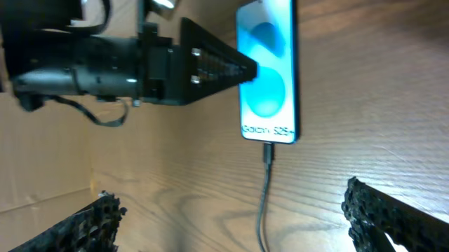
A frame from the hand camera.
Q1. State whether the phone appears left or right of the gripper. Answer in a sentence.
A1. The lateral correction needed for the phone is to the right.

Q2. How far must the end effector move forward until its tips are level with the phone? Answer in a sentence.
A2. The forward distance from the fingertips along the gripper's pointing direction to the phone is 18.9 centimetres.

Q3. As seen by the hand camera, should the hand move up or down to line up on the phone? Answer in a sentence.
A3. Seen from the hand camera, aiming at the phone calls for a shift up.

